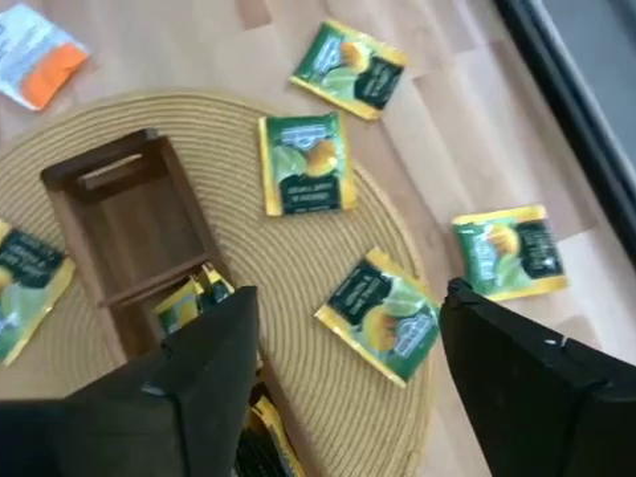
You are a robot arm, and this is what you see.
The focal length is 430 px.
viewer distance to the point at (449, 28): 35.7 cm
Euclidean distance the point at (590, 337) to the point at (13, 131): 44.6 cm
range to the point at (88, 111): 31.8 cm
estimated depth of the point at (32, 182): 30.4 cm
